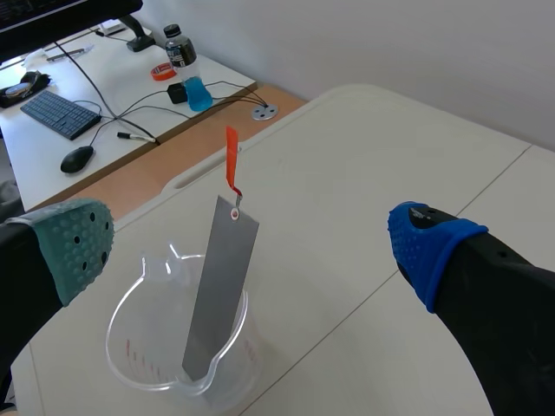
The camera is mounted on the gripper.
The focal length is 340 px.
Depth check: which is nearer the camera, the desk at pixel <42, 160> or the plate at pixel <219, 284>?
The plate
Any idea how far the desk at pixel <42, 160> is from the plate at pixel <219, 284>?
0.967 m
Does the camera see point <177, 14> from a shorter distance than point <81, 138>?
No
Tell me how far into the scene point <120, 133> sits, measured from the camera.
0.944 m
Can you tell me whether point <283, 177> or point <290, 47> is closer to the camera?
Point <283, 177>
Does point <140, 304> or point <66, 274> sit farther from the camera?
Point <140, 304>
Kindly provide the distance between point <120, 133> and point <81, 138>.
0.139 m
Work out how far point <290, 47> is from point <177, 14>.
0.627 m
